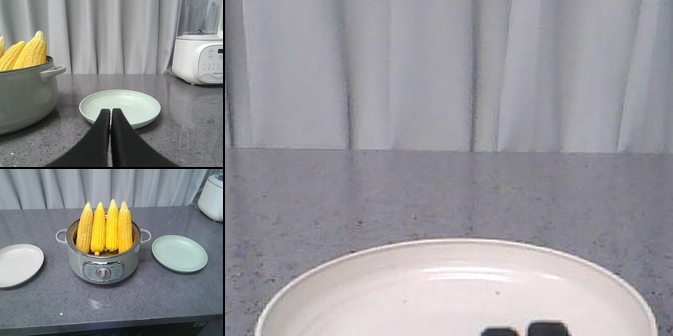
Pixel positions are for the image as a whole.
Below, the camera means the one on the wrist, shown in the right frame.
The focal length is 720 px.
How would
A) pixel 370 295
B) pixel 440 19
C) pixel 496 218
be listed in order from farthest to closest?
pixel 440 19, pixel 496 218, pixel 370 295

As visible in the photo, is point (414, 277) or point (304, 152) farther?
point (304, 152)

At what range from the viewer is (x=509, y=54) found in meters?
0.74

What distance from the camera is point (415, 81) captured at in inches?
29.61

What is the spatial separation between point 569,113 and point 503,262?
1.173ft

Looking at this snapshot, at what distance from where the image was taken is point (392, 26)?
731 millimetres

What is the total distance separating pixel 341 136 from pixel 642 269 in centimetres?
39.1

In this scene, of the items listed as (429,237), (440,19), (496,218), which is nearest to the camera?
(429,237)

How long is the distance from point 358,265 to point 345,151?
343 mm

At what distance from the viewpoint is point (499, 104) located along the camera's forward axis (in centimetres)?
76.5

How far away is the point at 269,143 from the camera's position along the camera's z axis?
0.77 m

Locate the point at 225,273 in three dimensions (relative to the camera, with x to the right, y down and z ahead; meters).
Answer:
(-0.142, 0.068, 0.481)

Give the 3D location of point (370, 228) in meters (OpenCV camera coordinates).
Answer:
(-0.059, 0.046, 0.552)

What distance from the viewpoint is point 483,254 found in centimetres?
45.3

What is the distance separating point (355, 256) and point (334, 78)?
1.173 ft

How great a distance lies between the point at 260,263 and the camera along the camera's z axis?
1.618ft

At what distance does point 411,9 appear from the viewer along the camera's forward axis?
0.73m

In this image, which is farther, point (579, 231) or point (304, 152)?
point (304, 152)

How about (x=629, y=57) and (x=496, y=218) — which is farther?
(x=629, y=57)

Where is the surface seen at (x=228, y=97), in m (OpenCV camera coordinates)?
(-0.223, -0.072, 0.774)

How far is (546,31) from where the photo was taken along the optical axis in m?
0.73

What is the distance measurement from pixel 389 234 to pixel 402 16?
274 mm

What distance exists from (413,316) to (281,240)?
16.4 cm
